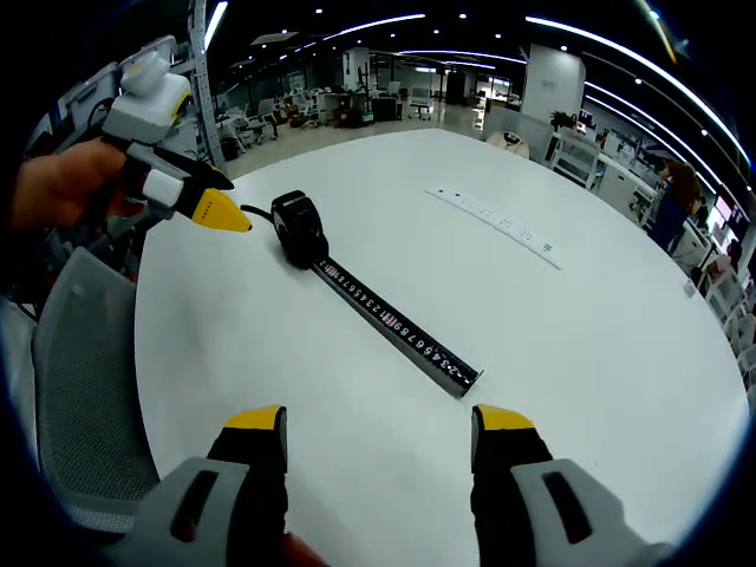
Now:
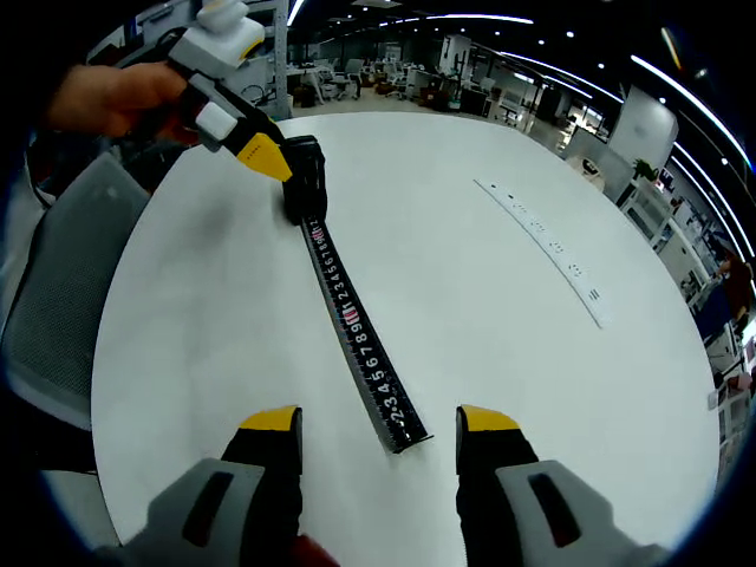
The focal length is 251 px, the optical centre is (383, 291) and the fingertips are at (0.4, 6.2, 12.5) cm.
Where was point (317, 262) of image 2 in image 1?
[343, 292]
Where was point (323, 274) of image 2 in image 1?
[353, 299]
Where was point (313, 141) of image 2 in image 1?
[302, 195]
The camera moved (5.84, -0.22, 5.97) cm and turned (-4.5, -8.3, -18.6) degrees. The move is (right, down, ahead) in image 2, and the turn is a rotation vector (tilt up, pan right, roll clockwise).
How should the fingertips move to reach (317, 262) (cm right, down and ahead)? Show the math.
In image 1: (343, 292)
Lens distortion: small
With the camera's turn undone = (343, 292) rotated by (4.5, 8.3, 18.6) degrees = (384, 266)
Disparity in x = 384 - 317 = 67 px
Pixels from centre = 384 - 383 = 1 px
Depth = (focal length * move right - pixels from centre * move ahead) / disparity = (251 * 5.84 - 1 * 5.97) / 67 = (1465.84 - 5.97) / 67 = 1459.87 / 67 = 21.8 cm
Right of the camera ≈ -5.9 cm
Down from the camera ≈ -2.5 cm
Offset = (right, down, depth) - fingertips = (-5.9, -2.5, 21.8) - (0.4, 6.2, 12.5) = (-6.3, -8.7, 9.3) cm
Between the fingers? no
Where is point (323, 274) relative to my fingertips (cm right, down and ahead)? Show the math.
In image 1: (353, 299)
Lens distortion: small
With the camera's turn undone = (353, 299) rotated by (4.5, 8.3, 18.6) degrees = (391, 276)
Disparity in x = 391 - 323 = 68 px
Pixels from centre = 391 - 383 = 8 px
Depth = (focal length * move right - pixels from centre * move ahead) / disparity = (251 * 5.84 - 8 * 5.97) / 68 = (1465.84 - 47.76) / 68 = 1418.08 / 68 = 20.9 cm
Right of the camera = (x - centre x) * depth / focal length = (323 - 383) * 20.9 / 251 = -5.0 cm
Down from the camera = (y - centre y) * depth / focal length = (274 - 291) * 20.9 / 251 = -1.4 cm
Offset = (right, down, depth) - fingertips = (-5.0, -1.4, 20.9) - (0.4, 6.2, 12.5) = (-5.4, -7.6, 8.4) cm
Between the fingers? no
